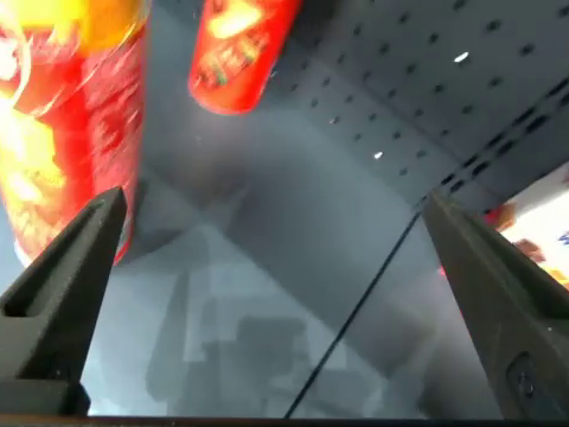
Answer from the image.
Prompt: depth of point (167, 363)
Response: Around 236 mm

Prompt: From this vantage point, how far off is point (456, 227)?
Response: Around 109 mm

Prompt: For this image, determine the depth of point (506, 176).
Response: Around 326 mm

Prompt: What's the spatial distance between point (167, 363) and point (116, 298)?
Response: Around 54 mm

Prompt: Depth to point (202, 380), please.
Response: Around 239 mm

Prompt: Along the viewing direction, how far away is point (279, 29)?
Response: Around 301 mm

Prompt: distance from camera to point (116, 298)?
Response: Around 244 mm

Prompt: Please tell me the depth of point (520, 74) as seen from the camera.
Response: Around 286 mm

